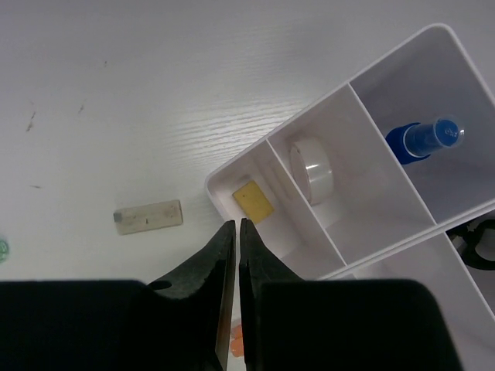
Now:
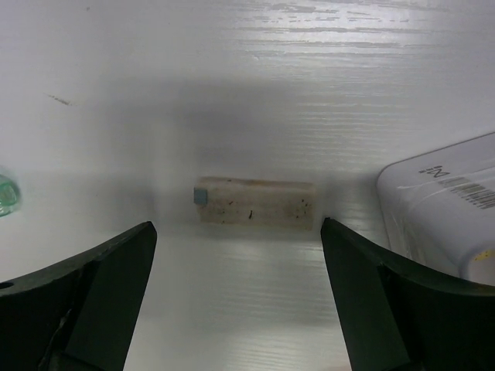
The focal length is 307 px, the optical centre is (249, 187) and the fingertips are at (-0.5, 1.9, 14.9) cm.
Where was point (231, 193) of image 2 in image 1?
[134, 211]
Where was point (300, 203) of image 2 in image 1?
[171, 208]
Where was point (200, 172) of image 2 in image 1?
[118, 206]
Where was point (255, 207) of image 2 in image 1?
[148, 216]
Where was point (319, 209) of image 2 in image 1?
[183, 210]
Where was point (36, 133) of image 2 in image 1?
[21, 206]
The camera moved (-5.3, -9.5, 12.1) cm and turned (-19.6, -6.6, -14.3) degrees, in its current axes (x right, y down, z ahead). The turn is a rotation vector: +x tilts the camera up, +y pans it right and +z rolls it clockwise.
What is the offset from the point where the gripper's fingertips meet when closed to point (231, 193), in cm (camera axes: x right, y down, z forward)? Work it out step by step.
Same point in image 1: (134, 211)
Lens distortion: small
Corrected for the turn = (134, 211) rotated by (19.6, 6.6, 14.3) degrees = (179, 80)
Parallax in y = 80 − 193 = -113 px
Pixels from centre = 80 − 187 = -107 px
Depth = (focal length × move down − pixels from centre × move ahead) ÷ parallax = (307 × (-9.5) − (-107) × 12.1) ÷ (-113) = (-2916.5 − (-1294.7)) ÷ (-113) = -1621.8 ÷ (-113) = 14.4 cm
Right of the camera = (x − centre x) × depth ÷ focal length = (231 − 249) × 14.4 ÷ 307 = -0.8 cm
Down from the camera = (y − centre y) × depth ÷ focal length = (193 − 187) × 14.4 ÷ 307 = 0.3 cm
From the fingertips = (right, down, depth) − fingertips = (-0.8, 0.3, 14.4) − (-0.5, 1.9, 14.9) = (-0.3, -1.6, -0.5) cm
Between the fingers? maybe
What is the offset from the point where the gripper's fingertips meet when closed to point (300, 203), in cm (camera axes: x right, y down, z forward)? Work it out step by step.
Same point in image 1: (171, 208)
Lens distortion: small
Corrected for the turn = (171, 208) rotated by (19.6, 6.6, 14.3) degrees = (216, 86)
Parallax in y = 86 − 203 = -117 px
Pixels from centre = 86 − 187 = -101 px
Depth = (focal length × move down − pixels from centre × move ahead) ÷ parallax = (307 × (-9.5) − (-101) × 12.1) ÷ (-117) = (-2916.5 − (-1222.1)) ÷ (-117) = -1694.4 ÷ (-117) = 14.5 cm
Right of the camera = (x − centre x) × depth ÷ focal length = (300 − 249) × 14.5 ÷ 307 = 2.4 cm
Down from the camera = (y − centre y) × depth ÷ focal length = (203 − 187) × 14.5 ÷ 307 = 0.8 cm
From the fingertips = (right, down, depth) − fingertips = (2.4, 0.8, 14.5) − (-0.5, 1.9, 14.9) = (2.9, -1.1, -0.4) cm
Between the fingers? maybe
